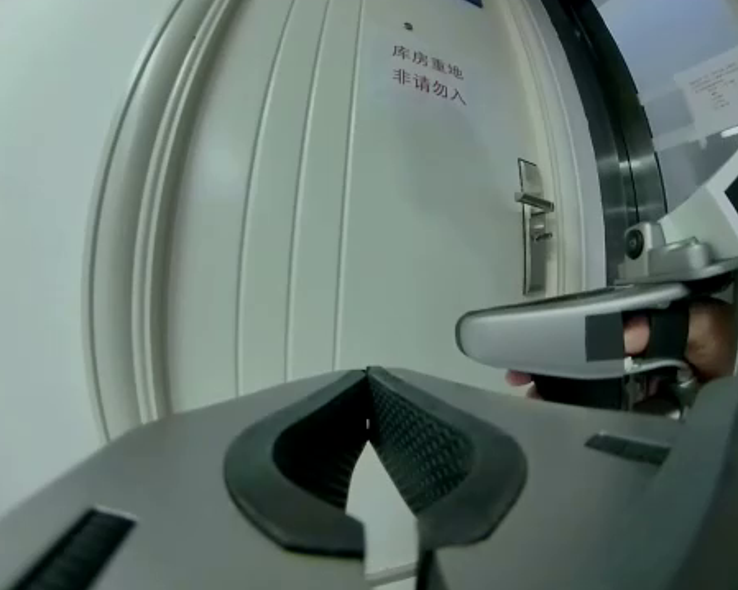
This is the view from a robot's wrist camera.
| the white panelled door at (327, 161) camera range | 389 mm |
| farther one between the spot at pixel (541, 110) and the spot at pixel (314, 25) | The spot at pixel (541, 110) |
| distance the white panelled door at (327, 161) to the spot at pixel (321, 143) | 37 mm |
